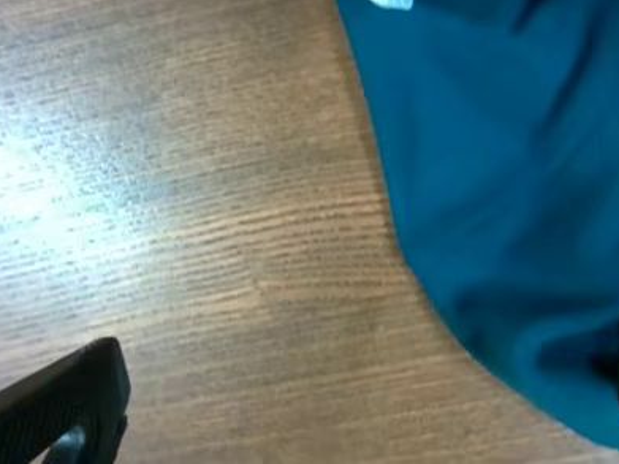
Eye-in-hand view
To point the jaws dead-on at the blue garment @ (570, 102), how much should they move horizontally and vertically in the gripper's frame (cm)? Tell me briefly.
Shift 5.4 centimeters right and 2.9 centimeters up.
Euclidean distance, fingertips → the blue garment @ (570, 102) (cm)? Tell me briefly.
9.7 centimeters.
